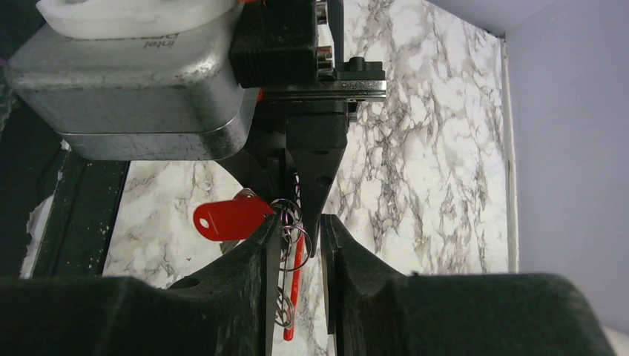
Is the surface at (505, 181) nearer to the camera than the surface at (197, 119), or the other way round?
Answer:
The surface at (197, 119)
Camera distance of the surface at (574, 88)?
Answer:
63.4 centimetres
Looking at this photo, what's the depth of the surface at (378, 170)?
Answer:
55.8 centimetres
